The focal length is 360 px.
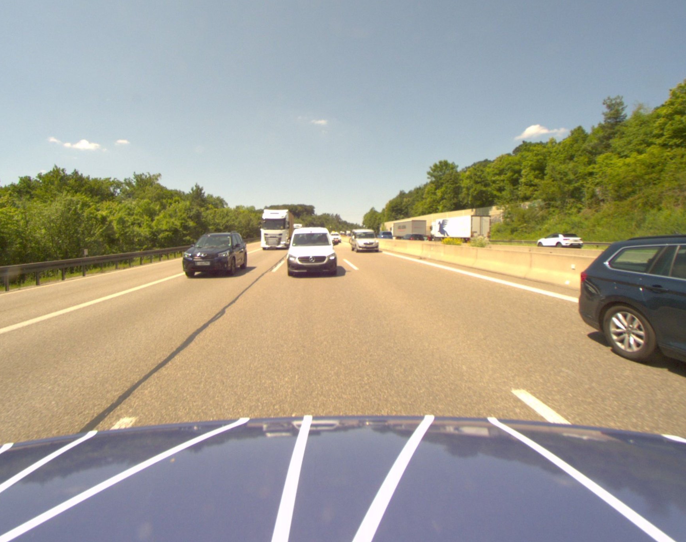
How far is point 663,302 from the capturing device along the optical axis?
13.4 feet

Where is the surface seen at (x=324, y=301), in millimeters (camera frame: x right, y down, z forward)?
(-509, 711, 8893)

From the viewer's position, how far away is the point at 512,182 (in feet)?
235

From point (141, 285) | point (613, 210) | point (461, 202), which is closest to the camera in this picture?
point (141, 285)

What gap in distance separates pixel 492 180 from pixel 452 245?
209 feet

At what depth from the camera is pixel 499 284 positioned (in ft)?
37.1

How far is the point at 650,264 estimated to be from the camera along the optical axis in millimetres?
4214

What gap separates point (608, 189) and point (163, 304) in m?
51.6

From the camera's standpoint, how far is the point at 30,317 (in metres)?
7.38

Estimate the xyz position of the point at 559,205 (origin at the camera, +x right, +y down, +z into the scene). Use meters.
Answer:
(30.06, -9.43, 53.26)

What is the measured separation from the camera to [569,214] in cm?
5097

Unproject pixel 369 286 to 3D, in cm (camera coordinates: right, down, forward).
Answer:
(73, 44, 1116)

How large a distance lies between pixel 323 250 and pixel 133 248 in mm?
27630

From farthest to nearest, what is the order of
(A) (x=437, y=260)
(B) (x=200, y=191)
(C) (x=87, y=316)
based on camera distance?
(B) (x=200, y=191) > (A) (x=437, y=260) > (C) (x=87, y=316)

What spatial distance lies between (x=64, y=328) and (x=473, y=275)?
12.0 m

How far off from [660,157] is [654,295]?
4841 cm

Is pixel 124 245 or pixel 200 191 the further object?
pixel 200 191

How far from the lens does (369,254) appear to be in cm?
2600

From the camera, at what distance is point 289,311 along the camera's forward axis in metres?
7.81

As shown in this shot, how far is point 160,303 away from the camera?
28.6 ft

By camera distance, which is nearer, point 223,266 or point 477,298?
point 477,298

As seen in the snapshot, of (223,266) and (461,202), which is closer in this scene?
(223,266)

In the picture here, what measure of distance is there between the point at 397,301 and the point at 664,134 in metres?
53.7
